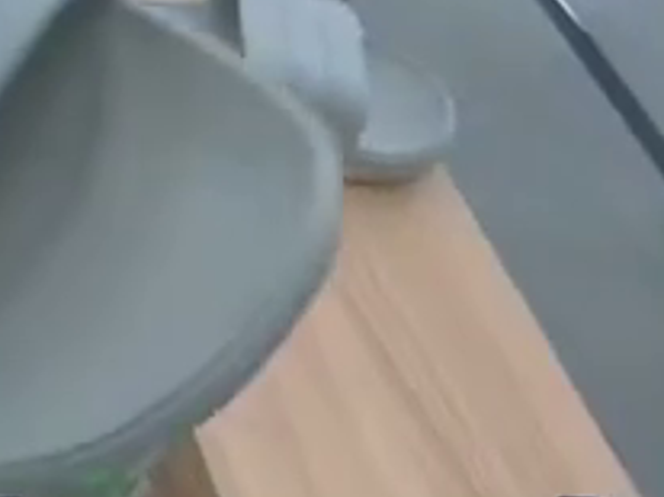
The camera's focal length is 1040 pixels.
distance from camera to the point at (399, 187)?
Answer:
0.590 meters
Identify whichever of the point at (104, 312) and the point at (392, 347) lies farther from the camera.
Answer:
the point at (392, 347)
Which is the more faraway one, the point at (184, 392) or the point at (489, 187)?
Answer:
the point at (489, 187)
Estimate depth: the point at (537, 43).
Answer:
2.565 meters
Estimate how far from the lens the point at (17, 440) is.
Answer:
0.182 meters
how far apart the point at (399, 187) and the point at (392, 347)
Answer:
0.111 meters
